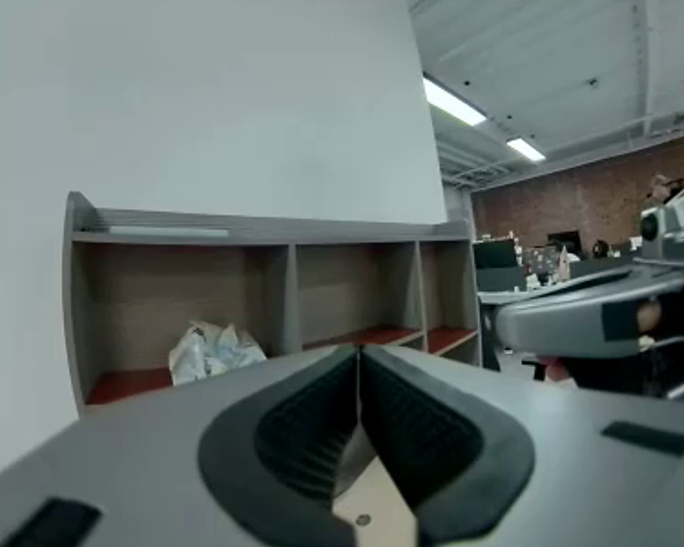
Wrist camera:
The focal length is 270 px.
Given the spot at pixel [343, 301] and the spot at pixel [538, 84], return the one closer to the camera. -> Going with the spot at pixel [343, 301].
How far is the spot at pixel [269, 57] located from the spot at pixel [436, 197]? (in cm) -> The distance is about 67.4 cm.
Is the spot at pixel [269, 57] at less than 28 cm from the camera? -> no
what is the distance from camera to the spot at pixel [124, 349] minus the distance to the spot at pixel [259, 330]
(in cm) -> Approximately -13.8 cm.
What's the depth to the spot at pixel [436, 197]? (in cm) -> Depth: 87.9 cm.
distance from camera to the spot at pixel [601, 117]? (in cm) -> Depth: 254.6 cm.
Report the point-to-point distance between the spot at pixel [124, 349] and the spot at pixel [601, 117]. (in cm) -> Around 507.2 cm, point to point.
